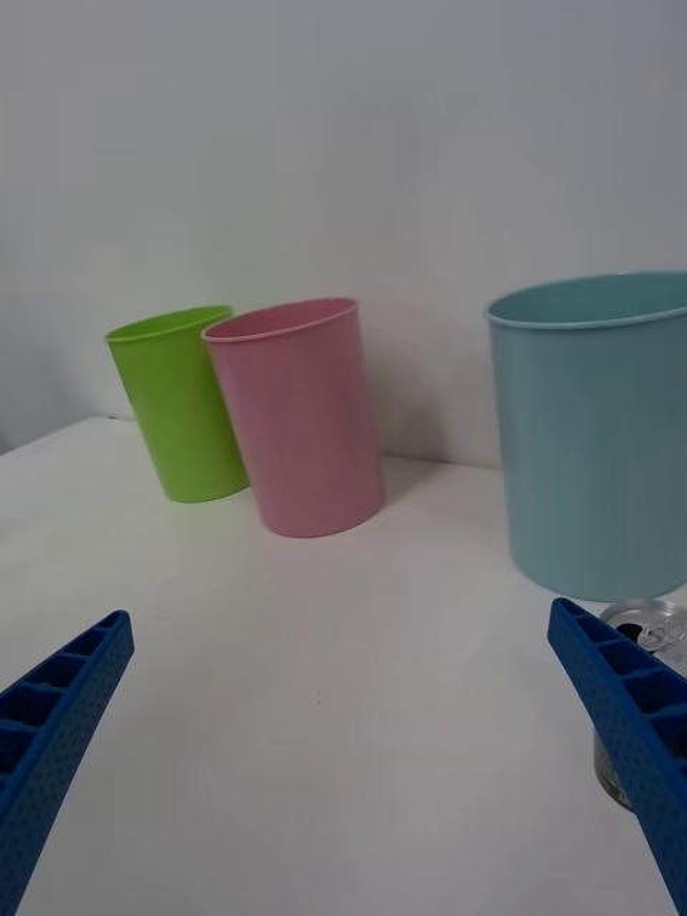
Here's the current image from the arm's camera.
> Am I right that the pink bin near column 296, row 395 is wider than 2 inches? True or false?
True.
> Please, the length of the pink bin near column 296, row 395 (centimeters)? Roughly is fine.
27 centimeters or so.
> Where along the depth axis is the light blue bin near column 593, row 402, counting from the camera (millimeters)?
364 millimeters.
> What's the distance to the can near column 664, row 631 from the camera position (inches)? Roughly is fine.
Depth: 11 inches.
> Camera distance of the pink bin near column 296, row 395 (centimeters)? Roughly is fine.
Estimated at 53 centimeters.
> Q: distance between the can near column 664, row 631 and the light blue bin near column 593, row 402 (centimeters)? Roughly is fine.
Close to 15 centimeters.
